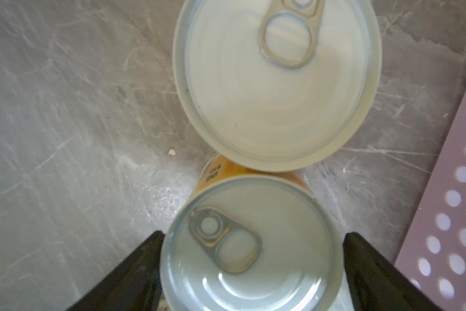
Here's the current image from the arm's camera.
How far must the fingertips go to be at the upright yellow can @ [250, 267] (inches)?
0.4 in.
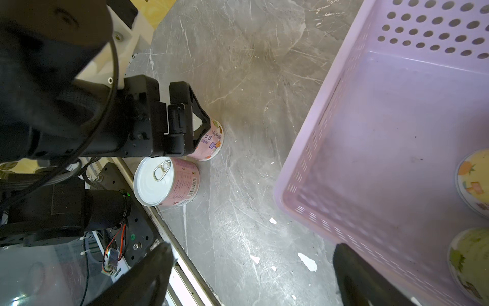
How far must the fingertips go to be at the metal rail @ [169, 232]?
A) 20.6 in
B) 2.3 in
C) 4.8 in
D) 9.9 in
D
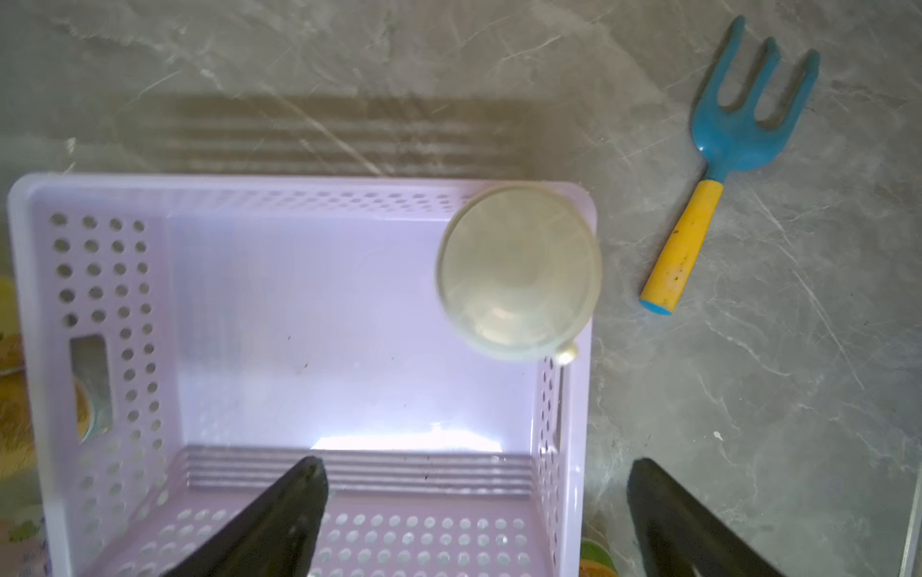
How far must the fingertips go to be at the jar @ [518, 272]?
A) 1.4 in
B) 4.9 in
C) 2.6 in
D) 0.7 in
C
